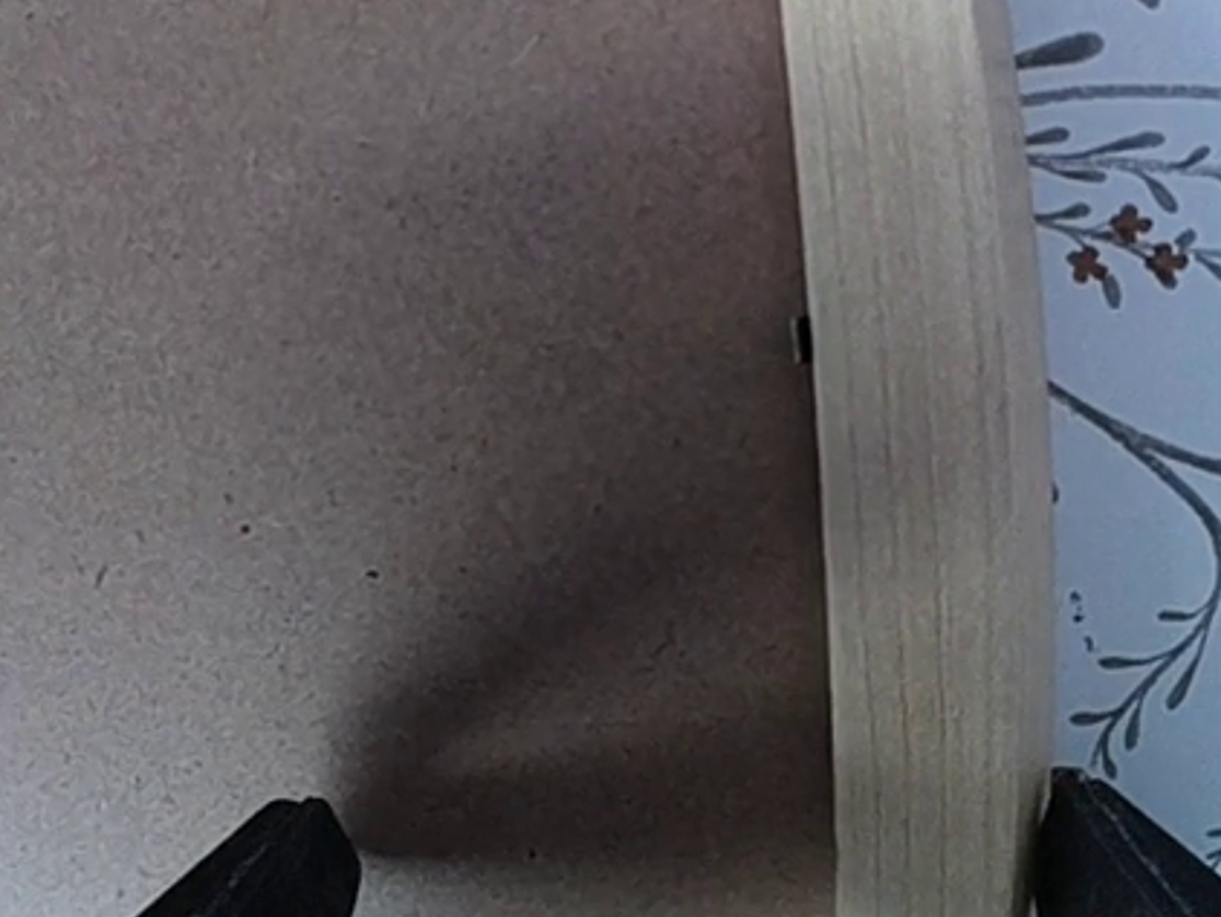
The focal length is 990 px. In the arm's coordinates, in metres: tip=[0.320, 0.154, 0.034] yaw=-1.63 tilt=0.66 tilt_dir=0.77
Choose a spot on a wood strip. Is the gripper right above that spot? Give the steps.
Wood strip: pixel (892, 7)
Spot straight below the gripper: (684, 855)
Gap right in the picture ~ 0.020 m
Gap up in the picture ~ 0.084 m
Picture right, in the arm's axes = (cos(yaw), sin(yaw)) = (cos(-1.63), sin(-1.63)) = (-0.059, -0.998)
Picture up, in the arm's axes = (-sin(yaw), cos(yaw)) = (0.998, -0.059)
Move = gap right * picture right + gap up * picture up = 0.020 * (-0.059, -0.998) + 0.084 * (0.998, -0.059) = (0.083, -0.025) m
Target = tip + move = (0.320, 0.154) + (0.083, -0.025) = (0.403, 0.129) m
Distance to move = sqrt(0.083**2 + (-0.025)**2) = 0.087 m
Lined up (within 0.02 m)? 0.087 >= 0.02, so no
